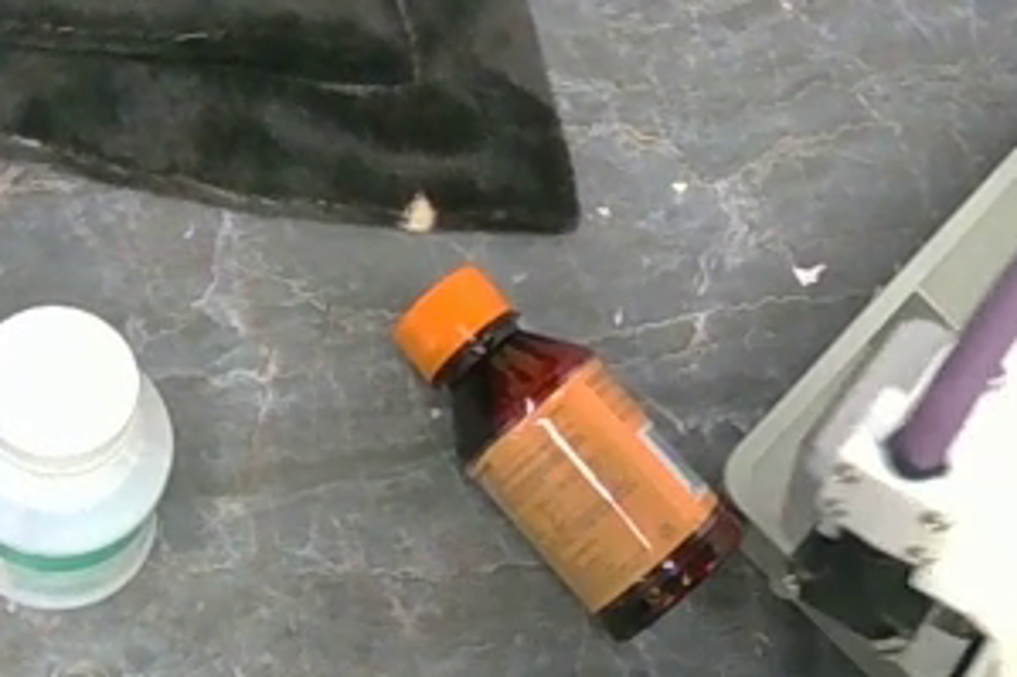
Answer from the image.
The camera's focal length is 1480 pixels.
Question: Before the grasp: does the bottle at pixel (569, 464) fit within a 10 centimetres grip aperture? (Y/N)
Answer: Y

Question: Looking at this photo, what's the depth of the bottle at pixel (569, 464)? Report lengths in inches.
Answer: 14.1 inches

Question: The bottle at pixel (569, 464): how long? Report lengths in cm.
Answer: 9.8 centimetres

